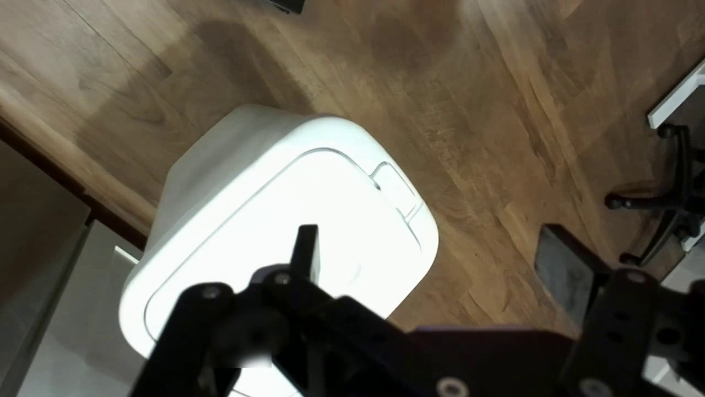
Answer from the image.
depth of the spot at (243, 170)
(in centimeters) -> 48.2 centimeters
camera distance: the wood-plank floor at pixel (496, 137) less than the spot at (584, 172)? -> yes
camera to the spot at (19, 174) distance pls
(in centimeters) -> 72.7 centimeters
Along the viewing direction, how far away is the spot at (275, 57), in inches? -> 39.7 inches
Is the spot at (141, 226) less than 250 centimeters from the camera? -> yes
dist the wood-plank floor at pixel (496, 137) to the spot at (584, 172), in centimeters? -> 48.4 centimeters
